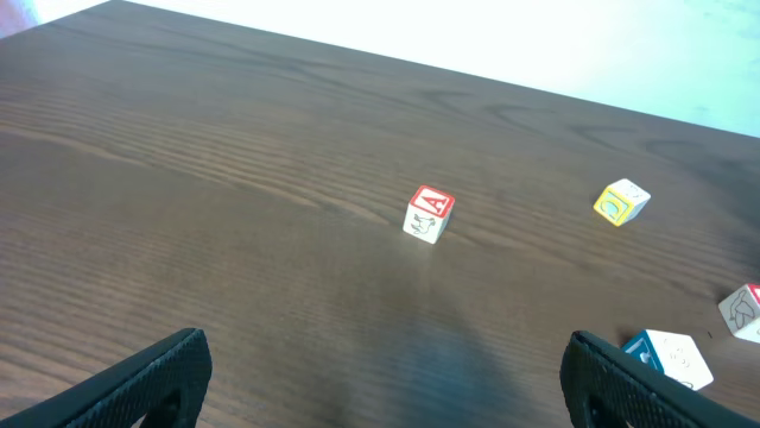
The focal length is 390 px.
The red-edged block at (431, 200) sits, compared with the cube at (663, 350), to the left in the photo.
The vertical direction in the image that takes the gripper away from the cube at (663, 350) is up.
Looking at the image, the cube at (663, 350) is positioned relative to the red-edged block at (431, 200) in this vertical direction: down.
